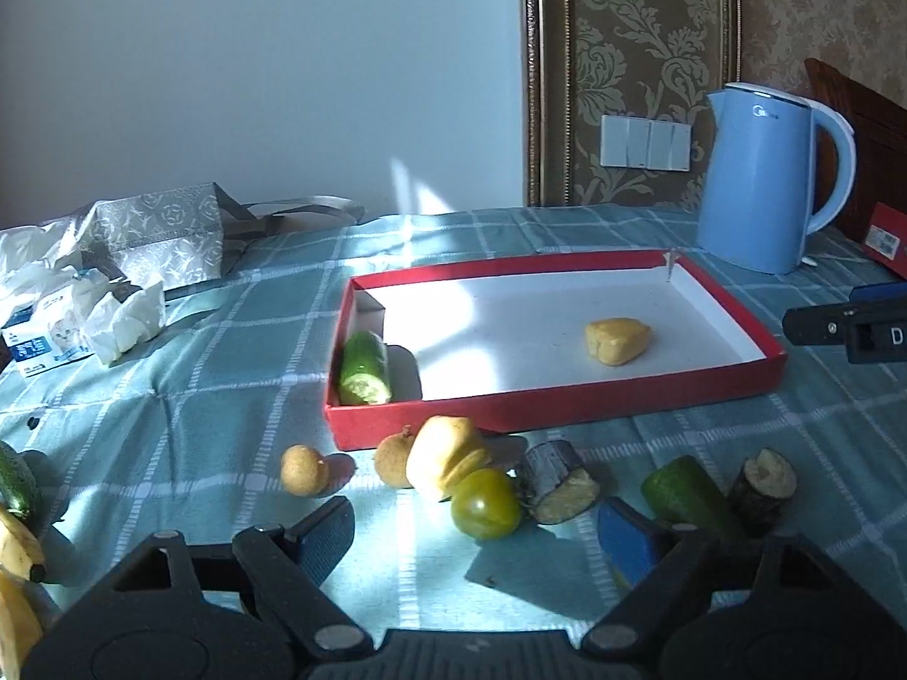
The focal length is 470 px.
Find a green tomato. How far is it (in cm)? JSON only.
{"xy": [486, 503], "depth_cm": 20.9}
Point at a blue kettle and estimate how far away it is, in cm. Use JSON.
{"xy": [762, 180], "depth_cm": 44.1}
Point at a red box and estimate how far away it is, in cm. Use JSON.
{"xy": [555, 413], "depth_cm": 27.6}
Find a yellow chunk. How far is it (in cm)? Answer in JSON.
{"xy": [618, 341], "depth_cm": 31.7}
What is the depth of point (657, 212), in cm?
63.5
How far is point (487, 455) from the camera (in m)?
0.24
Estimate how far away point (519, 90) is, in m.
0.62
